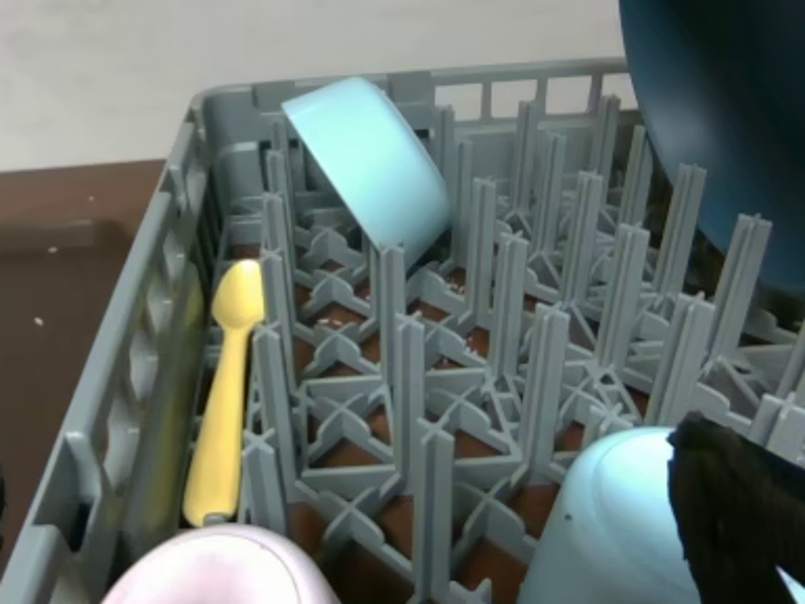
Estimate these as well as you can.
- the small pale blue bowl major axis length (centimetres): 10.6
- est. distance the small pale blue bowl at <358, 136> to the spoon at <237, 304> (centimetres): 11.0
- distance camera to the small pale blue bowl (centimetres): 34.8
